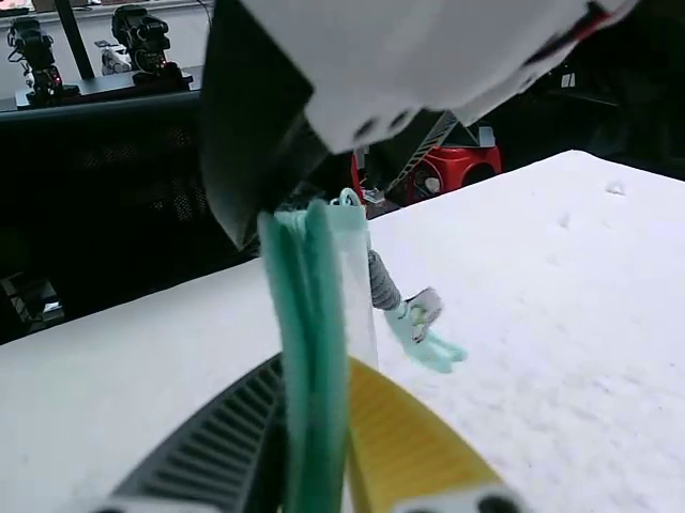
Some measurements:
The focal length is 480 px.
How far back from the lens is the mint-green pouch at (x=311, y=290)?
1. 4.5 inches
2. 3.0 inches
1
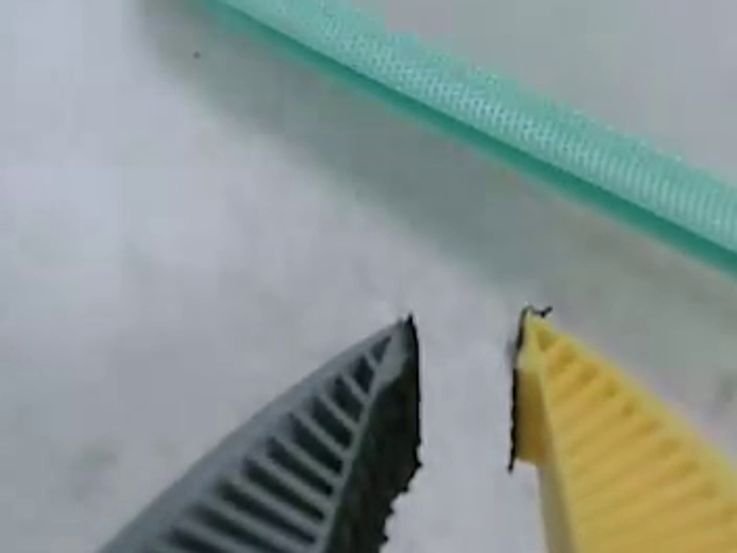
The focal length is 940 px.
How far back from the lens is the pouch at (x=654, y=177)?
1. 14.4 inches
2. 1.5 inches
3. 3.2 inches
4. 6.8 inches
4
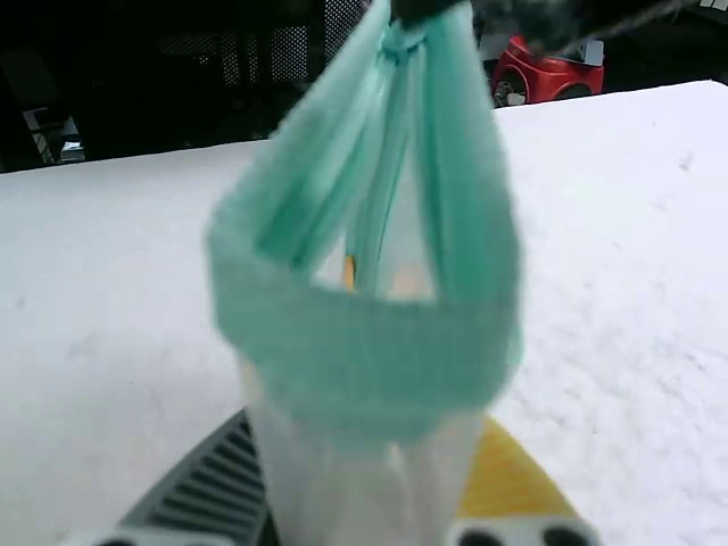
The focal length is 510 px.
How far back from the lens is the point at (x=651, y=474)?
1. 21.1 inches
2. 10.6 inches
2
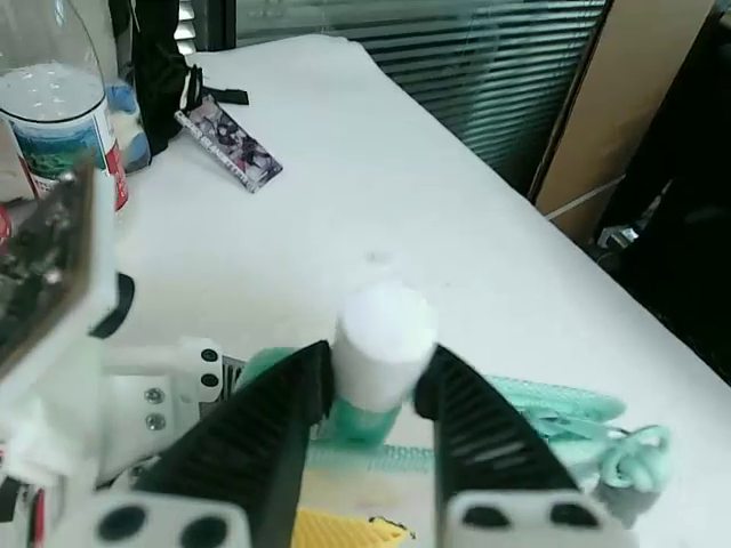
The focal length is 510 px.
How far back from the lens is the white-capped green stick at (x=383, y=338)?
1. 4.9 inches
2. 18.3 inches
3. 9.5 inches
1
